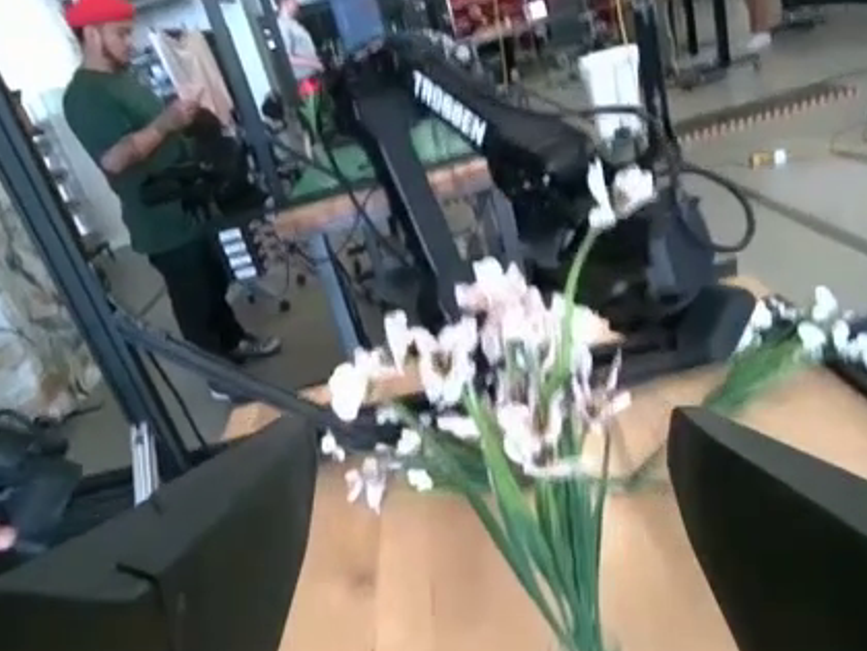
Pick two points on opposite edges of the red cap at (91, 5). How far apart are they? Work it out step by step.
Physical size ≈ 21.7 cm
Opposite edges: (68, 10), (127, 0)
Apparent size = √((127 - 68)² + (10 - 0)²) = 60 px
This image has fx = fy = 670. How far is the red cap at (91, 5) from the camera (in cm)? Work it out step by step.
Distance from the camera = focal length · physical size / apparent size = 670 · 21.7 / 60 = 242.3 cm
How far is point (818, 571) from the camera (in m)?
0.07
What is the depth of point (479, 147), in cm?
57.5
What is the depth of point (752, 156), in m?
3.72
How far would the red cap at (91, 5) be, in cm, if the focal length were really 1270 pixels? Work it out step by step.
Distance from the camera = focal length · physical size / apparent size = 1270 · 21.7 / 60 = 459.3 cm
